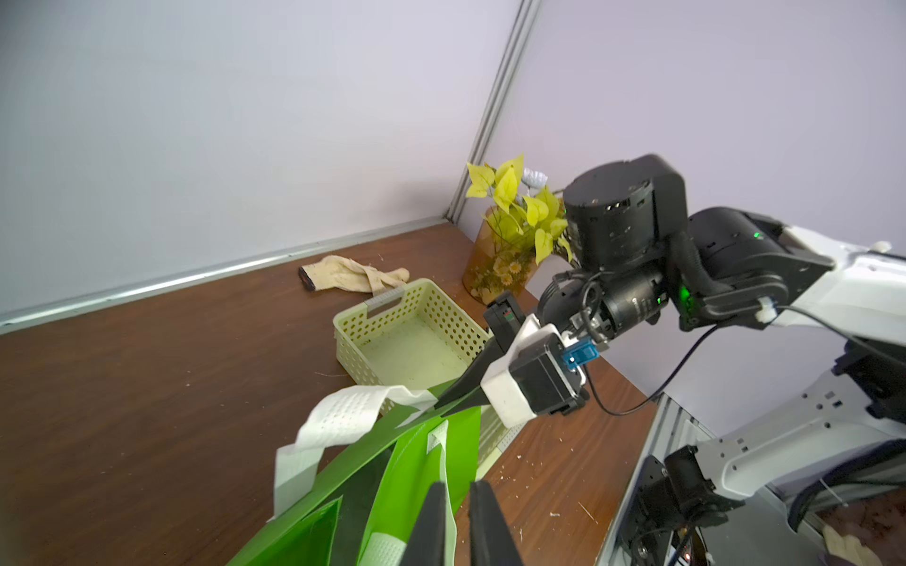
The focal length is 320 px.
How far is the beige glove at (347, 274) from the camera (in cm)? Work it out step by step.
Real size ≈ 21.2 cm
Edges: (298, 271), (408, 278)
Size in the image = √((408 − 298)² + (278 − 271)²) = 110 px
Distance = focal length × real size / size in the image = 320 × 21.2 / 110 = 61.7 cm
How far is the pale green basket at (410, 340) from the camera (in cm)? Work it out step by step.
Real size ≈ 22.8 cm
Edges: (343, 366), (468, 315)
Size in the image = √((468 − 343)² + (366 − 315)²) = 135 px
Distance = focal length × real size / size in the image = 320 × 22.8 / 135 = 54.0 cm
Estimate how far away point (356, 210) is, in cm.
71.0
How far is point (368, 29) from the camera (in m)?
0.48
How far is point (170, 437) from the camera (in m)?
0.38
